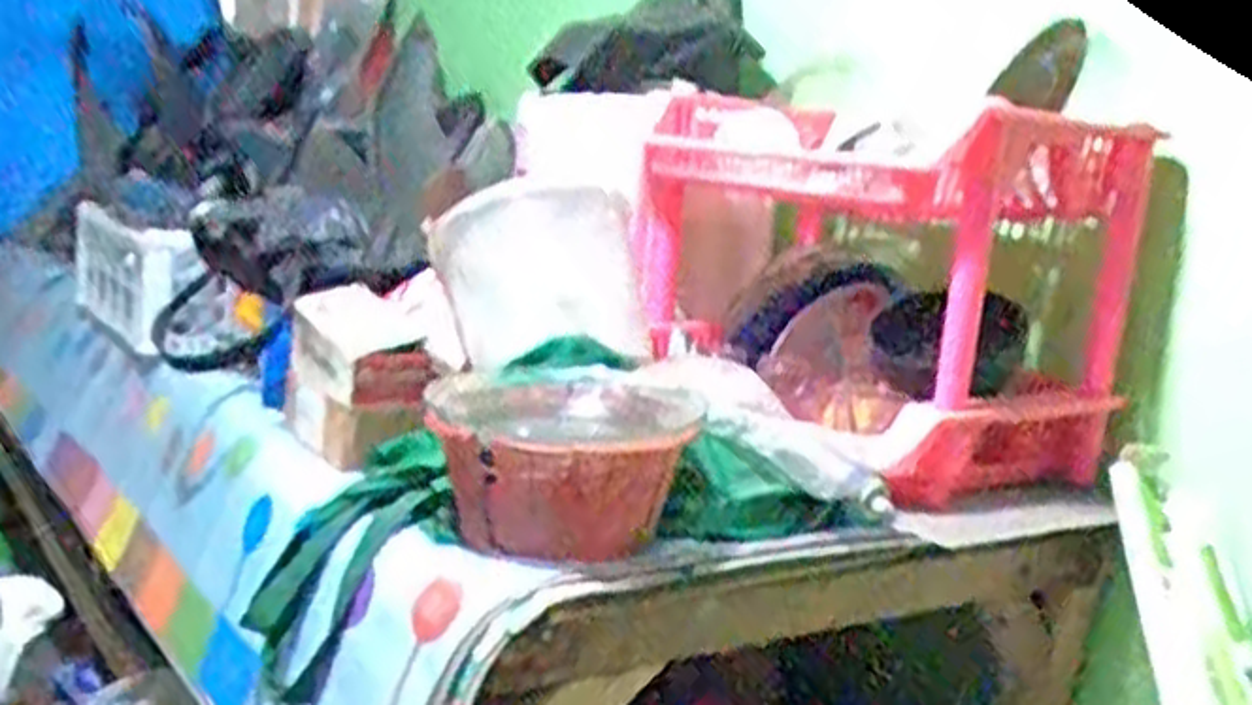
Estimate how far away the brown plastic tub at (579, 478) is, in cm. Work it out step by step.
Endpoints: (423, 420), (702, 420)
True span ≈ 21.3 cm
Span in the image = 702 − 423 = 279 px
Focal length ≈ 1190 px
Distance = focal length × true span / span in the image = 1190 × 21.3 / 279 = 90.8 cm
